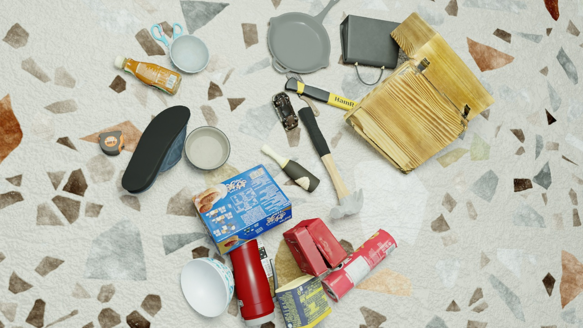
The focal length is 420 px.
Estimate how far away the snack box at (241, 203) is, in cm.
104.6
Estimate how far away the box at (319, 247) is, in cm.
106.7
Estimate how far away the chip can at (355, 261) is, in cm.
113.5
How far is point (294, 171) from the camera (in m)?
1.123
